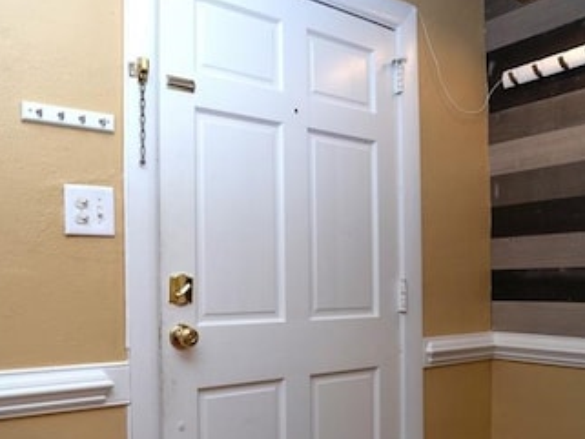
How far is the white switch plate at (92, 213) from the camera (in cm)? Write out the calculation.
Edge pixels: (87, 184), (87, 236)
Physical size ≈ 13.4 cm
Apparent size = 236 - 184 = 52 px
Focal length ≈ 530 px
Depth = focal length · physical size / apparent size = 530 · 13.4 / 52 = 136.6 cm
